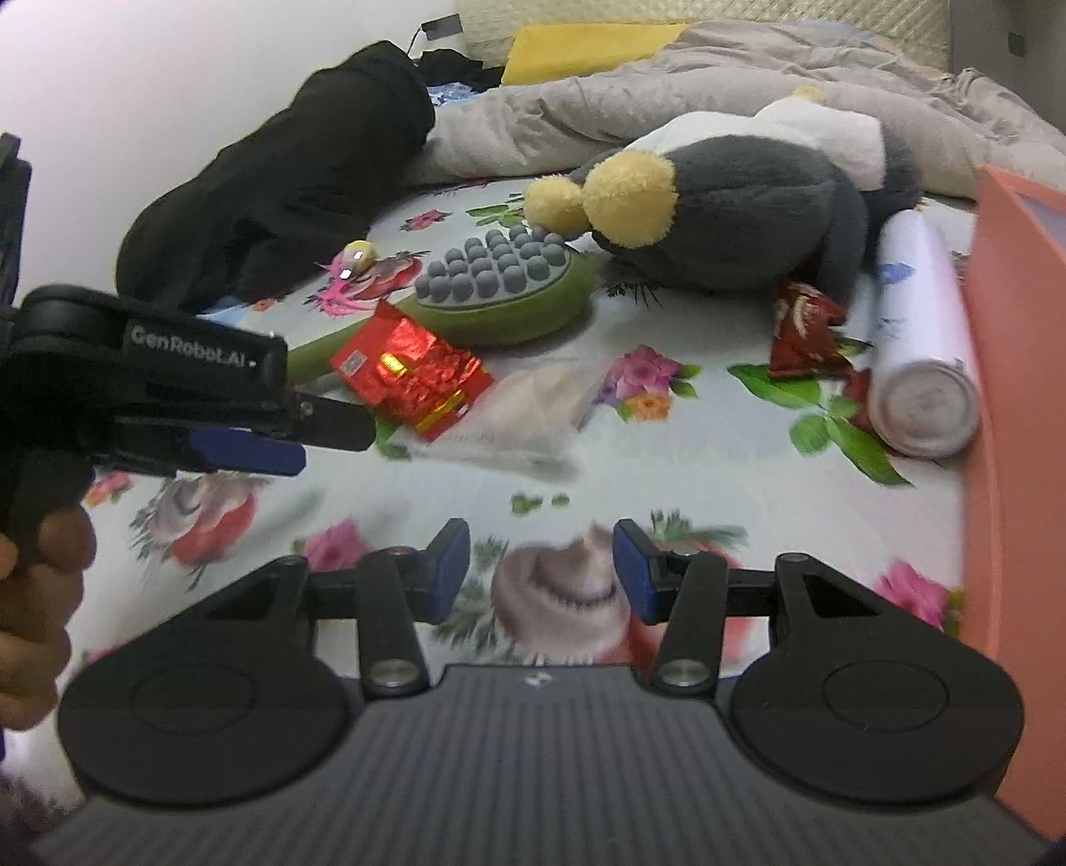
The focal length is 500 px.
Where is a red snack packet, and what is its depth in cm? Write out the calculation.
Pixel: (398, 365)
Endpoints: (384, 414), (434, 334)
Size in the image = sqrt((434 - 384)**2 + (414 - 334)**2) = 94 px
Actual size ~ 5.6 cm
Depth = focal length * actual size / size in the image = 500 * 5.6 / 94 = 29.8 cm
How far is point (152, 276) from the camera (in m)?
0.494
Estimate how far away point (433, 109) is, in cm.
53.4
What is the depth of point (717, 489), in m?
0.205
